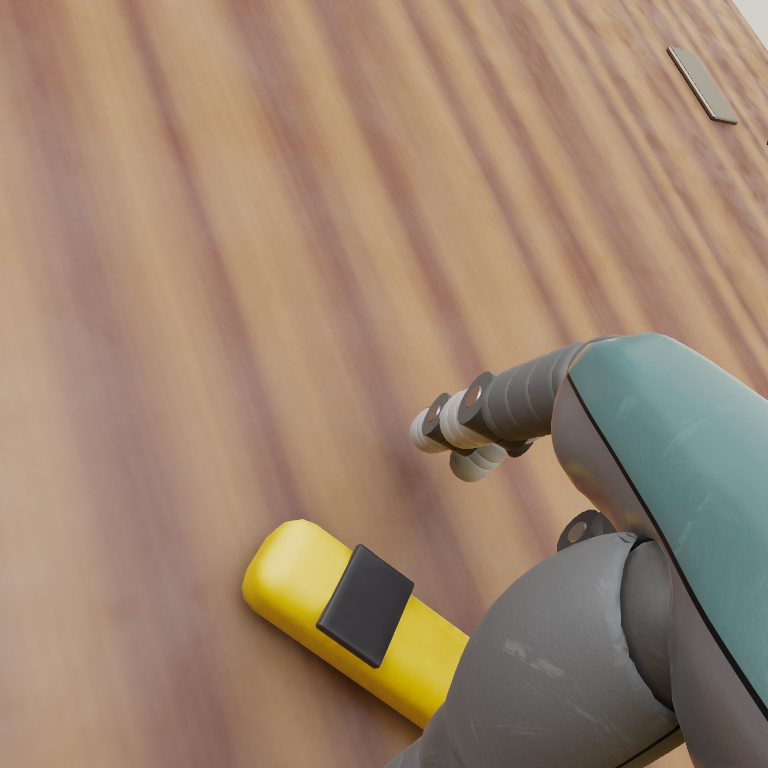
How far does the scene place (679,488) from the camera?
0.308ft

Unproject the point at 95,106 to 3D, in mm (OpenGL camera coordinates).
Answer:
(-100, 96, -243)

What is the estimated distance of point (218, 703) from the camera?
0.18m

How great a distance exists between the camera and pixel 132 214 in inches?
9.08

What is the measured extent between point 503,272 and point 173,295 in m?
0.16

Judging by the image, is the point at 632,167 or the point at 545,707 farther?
the point at 632,167

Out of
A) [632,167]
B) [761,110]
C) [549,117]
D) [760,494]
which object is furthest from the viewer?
[761,110]

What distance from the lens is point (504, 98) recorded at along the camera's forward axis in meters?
0.40

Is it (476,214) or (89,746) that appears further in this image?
(476,214)

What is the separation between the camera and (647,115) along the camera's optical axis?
49.2 cm

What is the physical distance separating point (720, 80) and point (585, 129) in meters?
0.27

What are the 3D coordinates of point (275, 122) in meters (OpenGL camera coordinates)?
(-0.044, 0.107, -0.288)

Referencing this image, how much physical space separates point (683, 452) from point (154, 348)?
16.1 centimetres

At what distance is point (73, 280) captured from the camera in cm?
20.9

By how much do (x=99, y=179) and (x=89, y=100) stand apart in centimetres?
3.5

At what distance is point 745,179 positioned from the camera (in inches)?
20.99

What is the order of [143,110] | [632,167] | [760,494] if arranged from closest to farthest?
[760,494], [143,110], [632,167]

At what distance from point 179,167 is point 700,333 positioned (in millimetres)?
288

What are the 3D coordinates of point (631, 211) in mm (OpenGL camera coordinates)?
(146, 101, -413)

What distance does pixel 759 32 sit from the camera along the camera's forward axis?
1399 millimetres

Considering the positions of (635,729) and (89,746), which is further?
(89,746)

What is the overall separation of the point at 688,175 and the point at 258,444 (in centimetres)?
39.7

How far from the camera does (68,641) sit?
6.51 inches
